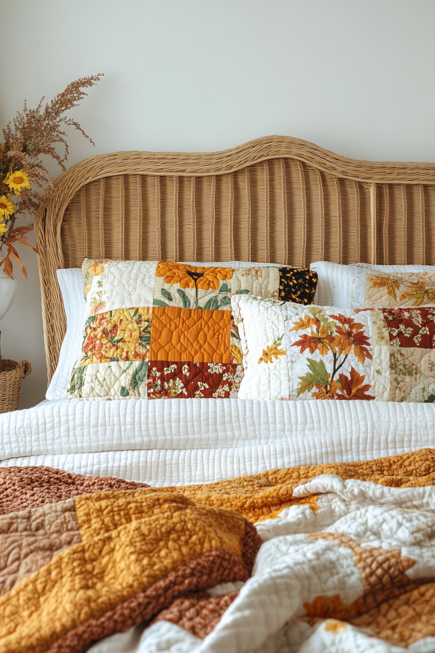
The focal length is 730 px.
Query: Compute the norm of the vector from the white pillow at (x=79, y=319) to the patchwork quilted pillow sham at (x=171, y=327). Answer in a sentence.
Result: A string stretched from the white pillow at (x=79, y=319) to the patchwork quilted pillow sham at (x=171, y=327) would measure 1.3 feet.
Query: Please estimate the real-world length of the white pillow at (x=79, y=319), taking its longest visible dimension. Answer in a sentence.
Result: Along its longest axis, the white pillow at (x=79, y=319) measures 2.6 feet.
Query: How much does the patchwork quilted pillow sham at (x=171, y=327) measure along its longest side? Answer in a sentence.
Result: The maximum extent of the patchwork quilted pillow sham at (x=171, y=327) is roughly 2.2 feet.
